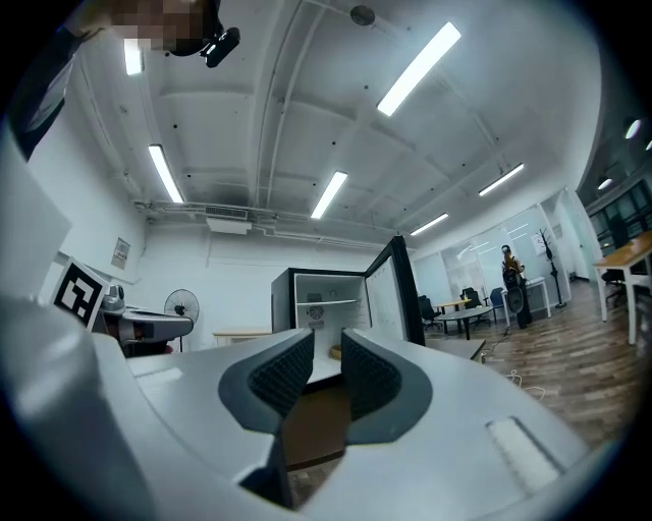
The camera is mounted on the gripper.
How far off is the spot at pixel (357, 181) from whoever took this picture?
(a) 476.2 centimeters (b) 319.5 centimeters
b
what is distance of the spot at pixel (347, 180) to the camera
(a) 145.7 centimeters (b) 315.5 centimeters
b
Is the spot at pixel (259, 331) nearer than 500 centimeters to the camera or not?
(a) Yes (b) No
a
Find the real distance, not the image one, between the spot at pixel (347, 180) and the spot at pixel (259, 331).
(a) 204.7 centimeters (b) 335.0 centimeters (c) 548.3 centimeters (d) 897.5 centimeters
b
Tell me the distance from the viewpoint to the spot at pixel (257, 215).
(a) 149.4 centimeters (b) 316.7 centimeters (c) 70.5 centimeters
b
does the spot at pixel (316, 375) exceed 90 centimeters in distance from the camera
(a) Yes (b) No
b
